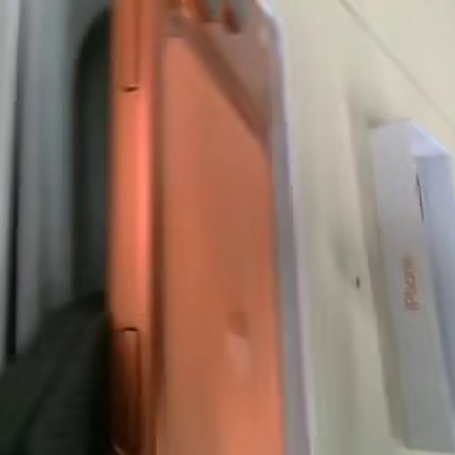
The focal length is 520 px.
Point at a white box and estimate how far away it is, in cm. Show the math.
Pixel: (434, 347)
Edge pixels: (404, 123), (447, 451)
Apparent size = sqrt((447 - 404)**2 + (451 - 123)**2) = 331 px
Real size ~ 18.7 cm
Depth = focal length * real size / apparent size = 520 * 18.7 / 331 = 29.4 cm
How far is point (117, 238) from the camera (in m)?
0.08
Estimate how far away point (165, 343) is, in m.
0.08
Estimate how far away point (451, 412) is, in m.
0.28
